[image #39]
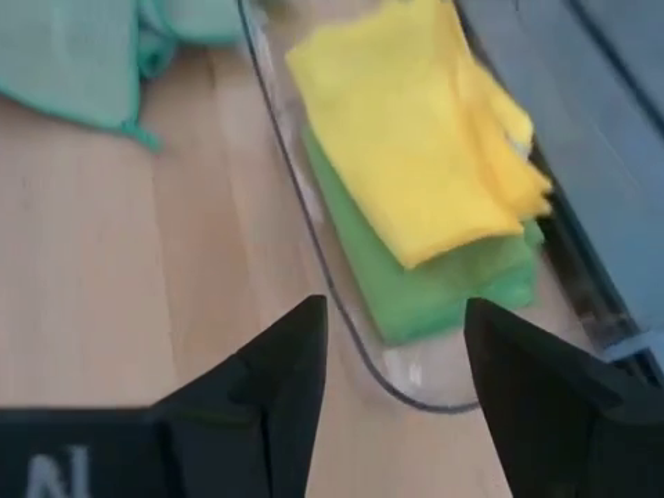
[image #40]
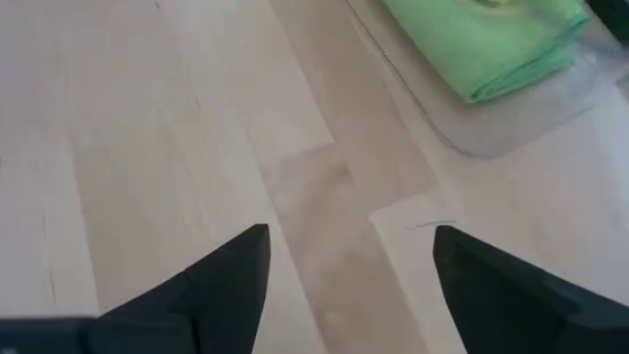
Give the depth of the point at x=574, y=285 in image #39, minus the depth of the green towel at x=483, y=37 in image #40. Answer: 5.6 cm
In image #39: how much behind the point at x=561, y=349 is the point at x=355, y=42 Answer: 19.9 cm
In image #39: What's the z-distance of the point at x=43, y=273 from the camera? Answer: 26.5 cm
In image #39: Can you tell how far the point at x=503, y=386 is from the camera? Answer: 8.7 cm
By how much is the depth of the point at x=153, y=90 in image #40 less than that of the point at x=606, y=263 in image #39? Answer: 6.6 cm
